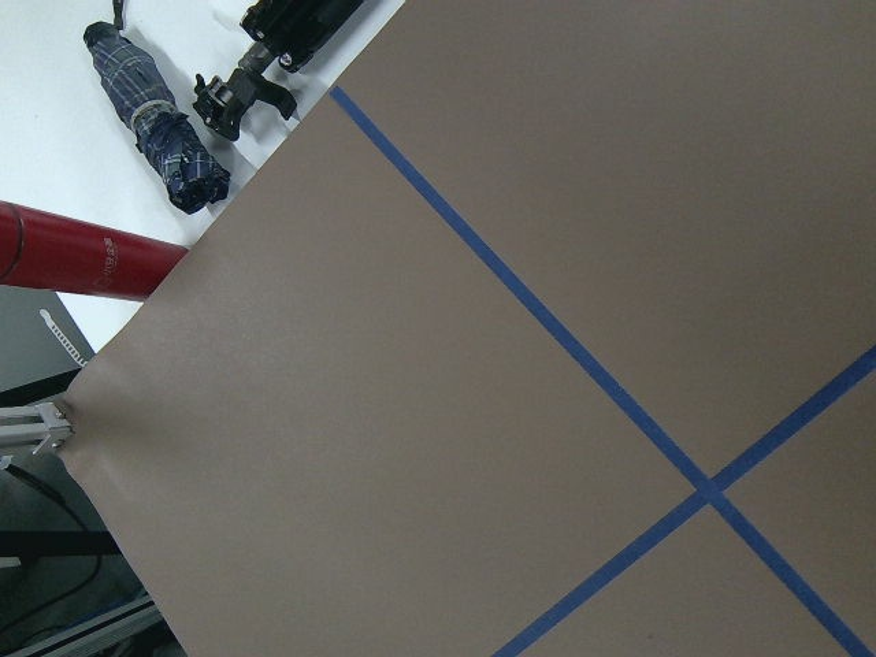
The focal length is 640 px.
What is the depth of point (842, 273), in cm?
37.9
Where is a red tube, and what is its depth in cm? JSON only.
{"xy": [75, 253], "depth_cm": 51.6}
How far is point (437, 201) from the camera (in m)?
0.465
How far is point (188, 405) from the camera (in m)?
0.528
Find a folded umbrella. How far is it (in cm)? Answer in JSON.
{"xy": [158, 118], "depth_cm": 62.0}
